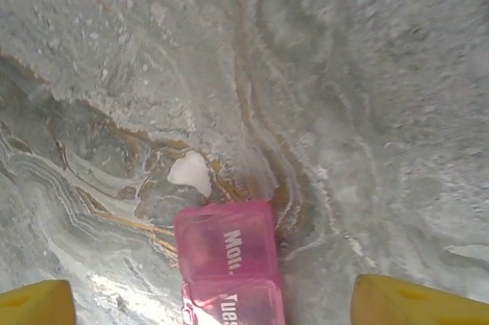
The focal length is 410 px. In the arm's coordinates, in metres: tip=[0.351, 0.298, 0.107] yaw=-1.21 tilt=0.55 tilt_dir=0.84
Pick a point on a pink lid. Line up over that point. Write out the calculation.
Pink lid: pixel (226, 242)
Spot straight below the gripper: (259, 240)
Error right in the picture ≈ -0.012 m
Error up in the picture ≈ -0.001 m
Picture right, in the arm's axes = (cos(yaw), sin(yaw)) = (cos(-1.21), sin(-1.21)) = (0.353, -0.936)
Picture up, in the arm's axes = (-sin(yaw), cos(yaw)) = (0.936, 0.353)
Move = error right · picture right + error up · picture up = -0.012 · (0.353, -0.936) + (-0.001) · (0.936, 0.353) = (-0.005, 0.011) m
Goal = tip + move = (0.351, 0.298) + (-0.005, 0.011) = (0.346, 0.309) m
Length of the move = √((-0.005)² + 0.011²) = 0.012 m
Lined up to begin with (within 0.02 m)? 0.012 < 0.02, so yes
